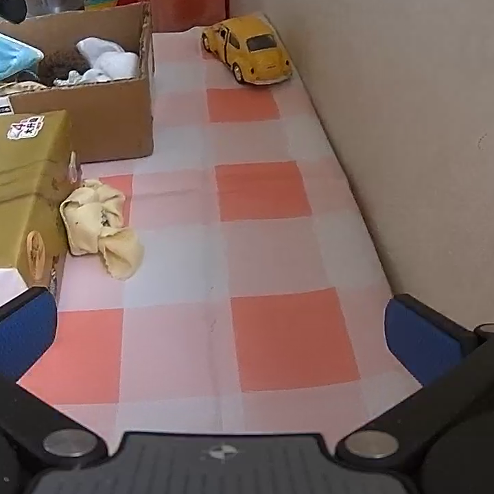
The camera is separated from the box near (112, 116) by 33.2 centimeters.
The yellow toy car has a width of 5.6 centimeters.
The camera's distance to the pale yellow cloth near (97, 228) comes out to 27.1 centimeters.
